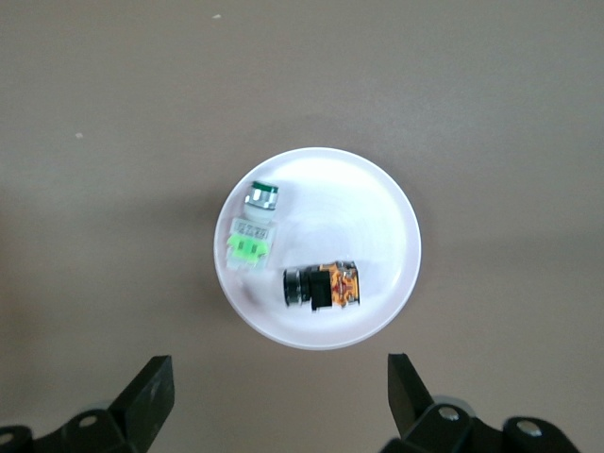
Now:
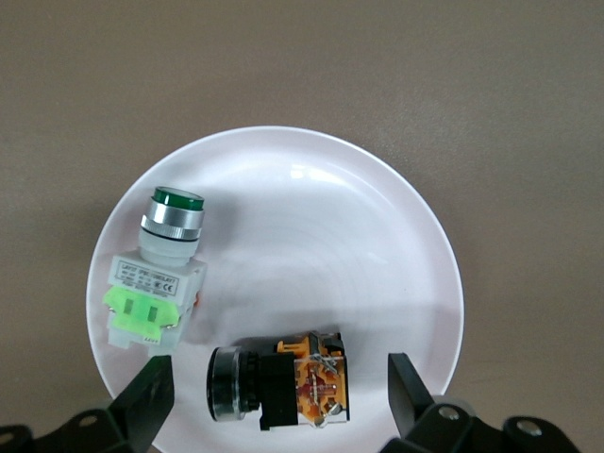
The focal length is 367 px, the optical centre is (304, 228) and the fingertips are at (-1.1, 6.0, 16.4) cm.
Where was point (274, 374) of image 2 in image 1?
[319, 279]
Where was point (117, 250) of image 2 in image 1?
[230, 216]
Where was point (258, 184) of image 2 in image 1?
[306, 178]
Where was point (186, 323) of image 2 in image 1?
[268, 255]
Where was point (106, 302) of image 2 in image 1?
[229, 243]
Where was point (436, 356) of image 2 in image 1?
[406, 273]
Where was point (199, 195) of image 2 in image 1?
[275, 185]
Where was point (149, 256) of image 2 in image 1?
[251, 217]
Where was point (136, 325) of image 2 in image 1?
[245, 255]
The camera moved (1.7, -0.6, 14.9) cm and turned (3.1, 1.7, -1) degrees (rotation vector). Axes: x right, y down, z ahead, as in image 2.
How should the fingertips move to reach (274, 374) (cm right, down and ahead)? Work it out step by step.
Same point in image 1: (319, 279)
Lens distortion: small
With the camera's turn undone = (319, 279) rotated by (-3.1, -1.7, 1) degrees = (307, 300)
Disparity in y = 300 - 374 = -74 px
Pixels from centre = 300 - 228 = 72 px
Depth = (focal length × move down - pixels from centre × move ahead) / disparity = (367 × (-0.6) - 72 × 14.9) / (-74) = (-220.2 - 1072.8) / (-74) = -1293 / (-74) = 17.5 cm
Right of the camera = (x - centre x) × depth / focal length = (274 - 304) × 17.5 / 367 = -1.4 cm
Down from the camera = (y - centre y) × depth / focal length = (374 - 228) × 17.5 / 367 = 7.0 cm
Offset = (right, down, depth) - fingertips = (-1.4, 7.0, 17.5) - (-1.1, 6.0, 16.4) = (-0.3, 1.0, 1.1) cm
Between the fingers? maybe
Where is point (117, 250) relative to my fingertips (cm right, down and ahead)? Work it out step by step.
Same point in image 1: (230, 216)
Lens distortion: small
With the camera's turn undone = (230, 216) rotated by (-3.1, -1.7, 1) degrees = (219, 234)
Disparity in x = 219 - 117 = 102 px
Pixels from centre = 219 - 304 = -85 px
Depth = (focal length × move right - pixels from centre × move ahead) / disparity = (367 × 1.7 - (-85) × 14.9) / 102 = (623.9 - (-1266.5)) / 102 = 1890.4 / 102 = 18.5 cm
Right of the camera = (x - centre x) × depth / focal length = (117 - 304) × 18.5 / 367 = -9.4 cm
Down from the camera = (y - centre y) × depth / focal length = (250 - 228) × 18.5 / 367 = 1.1 cm
Offset = (right, down, depth) - fingertips = (-9.4, 1.1, 18.5) - (-1.1, 6.0, 16.4) = (-8.3, -4.9, 2.1) cm
Between the fingers? no
